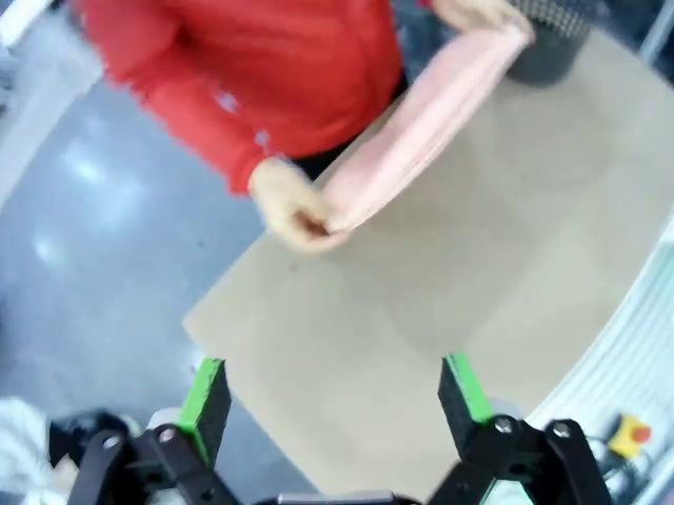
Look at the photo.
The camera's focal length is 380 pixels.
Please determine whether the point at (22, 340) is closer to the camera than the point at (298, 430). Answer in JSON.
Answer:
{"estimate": false}
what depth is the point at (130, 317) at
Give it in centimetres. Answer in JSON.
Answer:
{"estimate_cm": 185.6}
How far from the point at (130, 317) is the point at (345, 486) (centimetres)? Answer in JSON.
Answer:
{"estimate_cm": 168.9}
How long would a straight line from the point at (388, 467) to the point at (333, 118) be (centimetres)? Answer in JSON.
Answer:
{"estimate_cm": 67.0}
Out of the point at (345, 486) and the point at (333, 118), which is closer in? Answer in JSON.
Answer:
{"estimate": "point at (345, 486)"}
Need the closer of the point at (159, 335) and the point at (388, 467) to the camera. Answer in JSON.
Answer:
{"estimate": "point at (388, 467)"}
